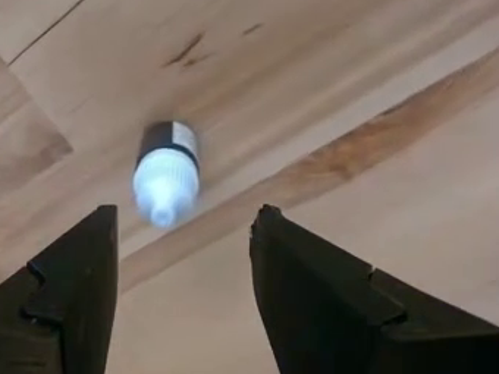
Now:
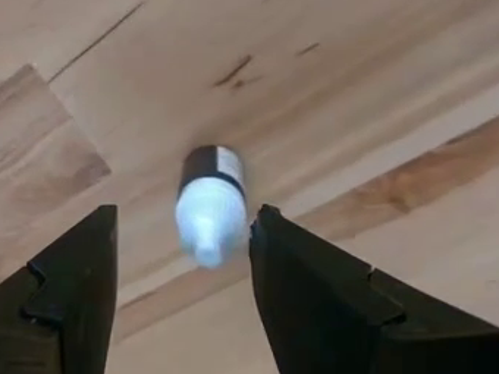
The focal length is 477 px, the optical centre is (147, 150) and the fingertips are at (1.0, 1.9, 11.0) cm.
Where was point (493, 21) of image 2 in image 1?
[418, 1]
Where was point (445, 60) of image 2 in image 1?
[378, 37]
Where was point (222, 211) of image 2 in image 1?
[175, 179]
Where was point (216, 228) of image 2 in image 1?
[170, 195]
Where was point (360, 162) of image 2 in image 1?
[305, 133]
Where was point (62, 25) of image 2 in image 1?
[21, 8]
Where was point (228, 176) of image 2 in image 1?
[182, 147]
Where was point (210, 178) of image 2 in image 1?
[165, 149]
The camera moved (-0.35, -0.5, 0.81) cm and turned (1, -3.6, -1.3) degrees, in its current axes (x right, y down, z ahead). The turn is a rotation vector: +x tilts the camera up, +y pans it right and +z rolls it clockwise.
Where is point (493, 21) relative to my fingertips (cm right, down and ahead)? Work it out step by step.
Match in image 1: (418, 1)
Lens distortion: small
With the camera's turn undone = (418, 1) rotated by (-1, 3.6, 1.3) degrees = (461, 11)
Shift in x = 461 - 493 = -32 px
Pixels from centre = 461 - 147 = 314 px
Depth = (focal length * move right - pixels from centre * move ahead) / shift = (477 * (-0.35) - 314 * 0.81) / (-32) = (-166.95 - 254.34) / (-32) = -421.29 / (-32) = 13.2 cm
Right of the camera = (x - centre x) * depth / focal length = (493 - 147) * 13.2 / 477 = 9.6 cm
Down from the camera = (y - centre y) * depth / focal length = (21 - 150) * 13.2 / 477 = -3.6 cm
From the fingertips = (right, down, depth) - fingertips = (9.6, -3.6, 13.2) - (1.0, 1.9, 11.0) = (8.6, -5.5, 2.2) cm
Would the fingertips close on that exact spot? no
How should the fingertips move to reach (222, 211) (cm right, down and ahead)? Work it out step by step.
Match in image 1: (175, 179)
Lens distortion: small
With the camera's turn undone = (175, 179) rotated by (-1, 3.6, 1.3) degrees = (205, 189)
Shift in y = 189 - 211 = -22 px
Pixels from centre = 189 - 150 = 39 px
Depth = (focal length * move down - pixels from centre * move ahead) / shift = (477 * (-0.5) - 39 * 0.81) / (-22) = (-238.5 - 31.59) / (-22) = -270.09 / (-22) = 12.3 cm
Right of the camera = (x - centre x) * depth / focal length = (222 - 147) * 12.3 / 477 = 1.9 cm
Down from the camera = (y - centre y) * depth / focal length = (211 - 150) * 12.3 / 477 = 1.6 cm
From the fingertips = (right, down, depth) - fingertips = (1.9, 1.6, 12.3) - (1.0, 1.9, 11.0) = (0.9, -0.3, 1.3) cm
Would the fingertips close on that exact spot? maybe
